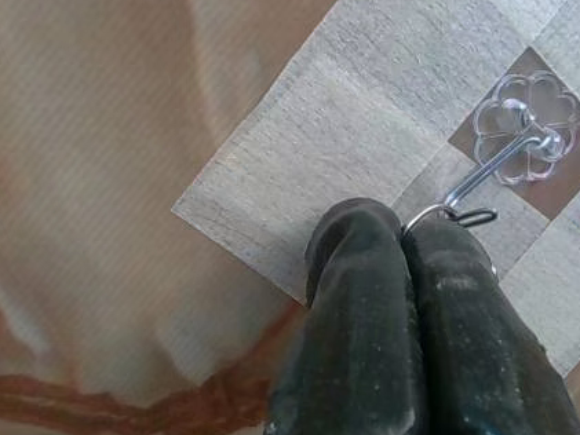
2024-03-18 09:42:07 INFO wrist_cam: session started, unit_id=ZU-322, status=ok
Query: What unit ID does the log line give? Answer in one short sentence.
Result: The unit ID is ZU-322.
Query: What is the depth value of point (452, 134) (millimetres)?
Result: 108 mm.
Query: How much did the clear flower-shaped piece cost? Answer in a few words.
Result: Can't tell from the photo
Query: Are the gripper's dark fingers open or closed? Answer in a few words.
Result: Closed, or very nearly
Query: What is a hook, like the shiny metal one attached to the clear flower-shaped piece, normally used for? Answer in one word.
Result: Hanging
